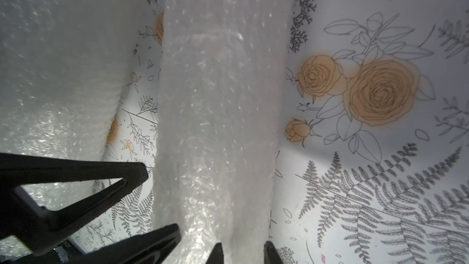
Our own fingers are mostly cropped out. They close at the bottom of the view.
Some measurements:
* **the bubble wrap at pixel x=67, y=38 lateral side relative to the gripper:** left
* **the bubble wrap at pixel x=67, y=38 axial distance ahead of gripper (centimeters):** 9.4
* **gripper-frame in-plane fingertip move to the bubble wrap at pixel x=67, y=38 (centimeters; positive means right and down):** [-13.6, -10.1]
